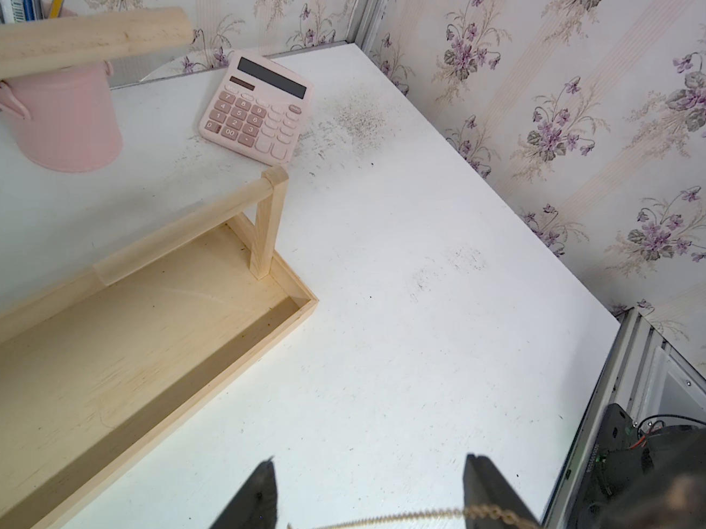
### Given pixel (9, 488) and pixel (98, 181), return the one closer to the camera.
pixel (9, 488)

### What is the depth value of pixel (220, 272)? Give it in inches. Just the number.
16.0

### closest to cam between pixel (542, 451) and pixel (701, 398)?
pixel (542, 451)

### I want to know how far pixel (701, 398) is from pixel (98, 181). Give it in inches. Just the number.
36.9

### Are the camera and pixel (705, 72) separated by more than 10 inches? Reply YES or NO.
YES.

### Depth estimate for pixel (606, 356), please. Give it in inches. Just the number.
21.7

